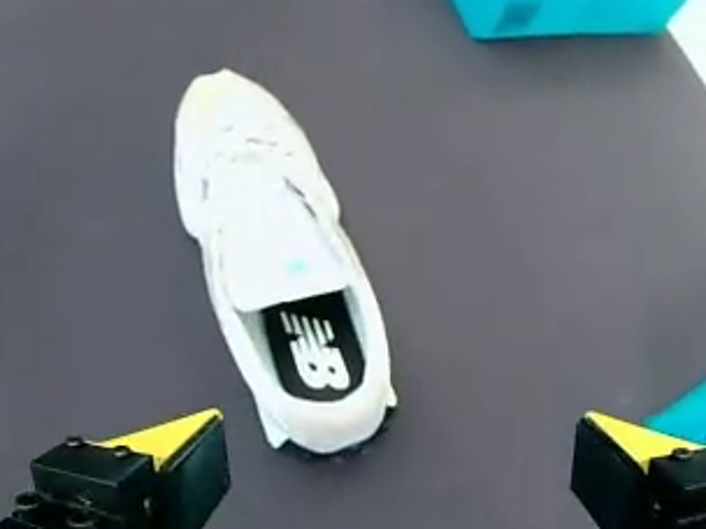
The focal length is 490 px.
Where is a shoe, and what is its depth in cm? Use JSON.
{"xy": [291, 293], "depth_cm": 25.8}
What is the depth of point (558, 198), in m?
0.432
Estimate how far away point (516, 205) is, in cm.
41.9
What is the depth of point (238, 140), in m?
0.294
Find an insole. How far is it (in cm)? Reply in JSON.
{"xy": [317, 351], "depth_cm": 30.5}
